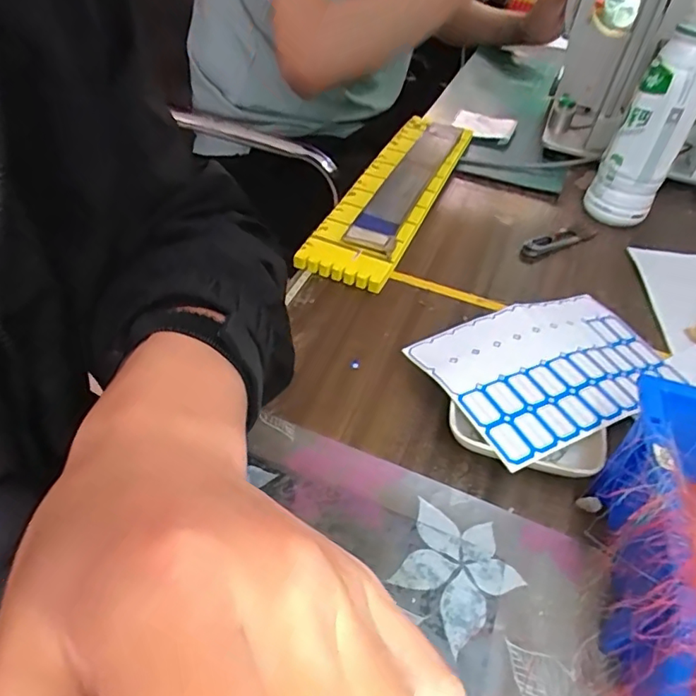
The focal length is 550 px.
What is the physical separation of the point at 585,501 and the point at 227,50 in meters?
0.792

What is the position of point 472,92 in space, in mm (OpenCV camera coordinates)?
(205, -421, 907)

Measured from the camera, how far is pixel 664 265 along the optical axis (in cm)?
56.3

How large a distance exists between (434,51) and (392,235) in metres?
0.772

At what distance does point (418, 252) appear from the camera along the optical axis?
0.585 metres

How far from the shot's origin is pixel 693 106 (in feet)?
1.686

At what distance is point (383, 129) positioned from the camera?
922 millimetres

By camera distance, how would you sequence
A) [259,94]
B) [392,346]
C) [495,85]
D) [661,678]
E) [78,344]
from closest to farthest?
[661,678] < [78,344] < [392,346] < [259,94] < [495,85]

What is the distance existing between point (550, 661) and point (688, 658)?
0.253 ft

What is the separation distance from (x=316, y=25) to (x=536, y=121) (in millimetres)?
389

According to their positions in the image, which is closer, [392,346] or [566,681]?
[566,681]

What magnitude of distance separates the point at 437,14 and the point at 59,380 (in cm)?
107.1

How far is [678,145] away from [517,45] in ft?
1.903

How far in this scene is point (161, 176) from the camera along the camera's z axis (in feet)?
0.947

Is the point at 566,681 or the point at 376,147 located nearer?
the point at 566,681

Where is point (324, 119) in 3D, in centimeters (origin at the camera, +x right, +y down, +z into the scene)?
(-3.7, -36.2, 87.3)

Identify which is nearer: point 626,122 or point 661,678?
point 661,678

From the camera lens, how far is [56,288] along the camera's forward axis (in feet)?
0.824

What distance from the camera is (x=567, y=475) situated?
338mm

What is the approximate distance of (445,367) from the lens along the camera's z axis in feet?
1.257

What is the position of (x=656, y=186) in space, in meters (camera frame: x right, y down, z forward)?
(0.318, -0.167, 0.568)

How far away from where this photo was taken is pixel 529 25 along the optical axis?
3.191 ft

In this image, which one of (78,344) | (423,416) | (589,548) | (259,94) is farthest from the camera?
(259,94)
